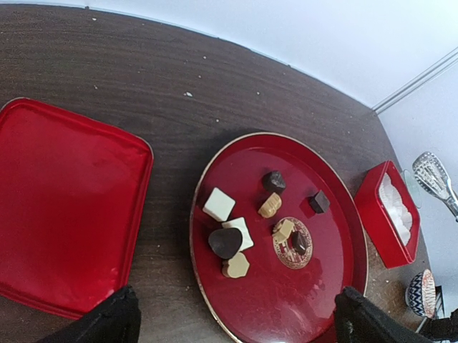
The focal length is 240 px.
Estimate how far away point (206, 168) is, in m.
0.244
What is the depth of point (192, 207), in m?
0.220
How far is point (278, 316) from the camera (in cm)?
24.6
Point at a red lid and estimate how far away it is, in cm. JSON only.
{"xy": [75, 173], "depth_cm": 19.7}
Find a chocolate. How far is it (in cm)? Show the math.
Position in the image: (225, 241)
Opposite edges: (209, 243), (241, 243)
Apparent size = 241 - 209 = 32 px
Real size ≈ 3.2 cm
Distance = focal length * real size / apparent size = 240 * 3.2 / 32 = 24.0 cm
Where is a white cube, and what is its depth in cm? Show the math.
Position in the image: (218, 206)
Opposite edges: (212, 217), (225, 194)
Apparent size = sqrt((225 - 212)^2 + (217 - 194)^2) = 26 px
Real size ≈ 2.8 cm
Distance = focal length * real size / apparent size = 240 * 2.8 / 26 = 25.8 cm
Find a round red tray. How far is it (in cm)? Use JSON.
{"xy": [280, 303], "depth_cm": 25.5}
